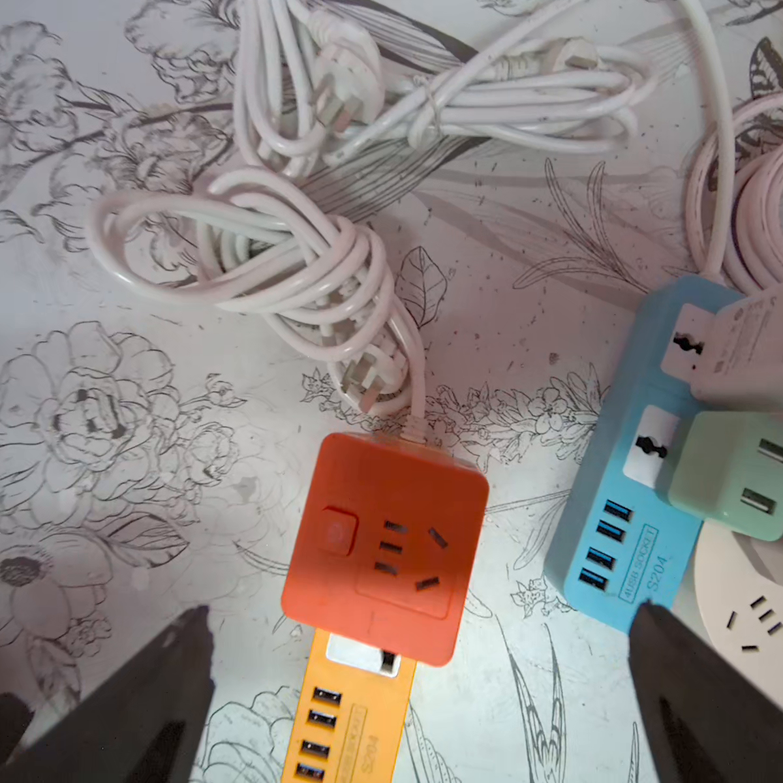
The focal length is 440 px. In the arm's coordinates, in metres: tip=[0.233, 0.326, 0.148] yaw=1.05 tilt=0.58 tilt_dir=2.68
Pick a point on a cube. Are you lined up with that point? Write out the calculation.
Cube: at (388, 543)
Where the gripper would land: (429, 566)
Offset right in the picture ≈ -0.013 m
Offset up in the picture ≈ 0.006 m
Picture right, in the arm's axes = (cos(yaw), sin(yaw)) = (cos(1.05), sin(1.05)) = (0.498, 0.867)
Picture up, in the arm's axes = (-sin(yaw), cos(yaw)) = (-0.867, 0.498)
Move = offset right * picture right + offset up * picture up = -0.013 * (0.498, 0.867) + 0.006 * (-0.867, 0.498) = (-0.012, -0.008) m
New position = tip + move = (0.233, 0.326) + (-0.012, -0.008) = (0.221, 0.318) m
Distance to move = sqrt((-0.012)^2 + (-0.008)^2) = 0.014 m
Lined up (within 0.02 m)? 0.014 < 0.02, so yes
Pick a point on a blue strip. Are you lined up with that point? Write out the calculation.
Blue strip: at (613, 517)
Where the gripper would land: (429, 566)
Offset right in the picture ≈ 0.084 m
Offset up in the picture ≈ 0.006 m
Picture right, in the arm's axes = (cos(yaw), sin(yaw)) = (cos(1.05), sin(1.05)) = (0.498, 0.867)
Picture up, in the arm's axes = (-sin(yaw), cos(yaw)) = (-0.867, 0.498)
Move = offset right * picture right + offset up * picture up = 0.084 * (0.498, 0.867) + 0.006 * (-0.867, 0.498) = (0.037, 0.076) m
New position = tip + move = (0.233, 0.326) + (0.037, 0.076) = (0.270, 0.402) m
Distance to move = sqrt(0.037^2 + 0.076^2) = 0.085 m
Lined up (within 0.02 m)? 0.085 >= 0.02, so no
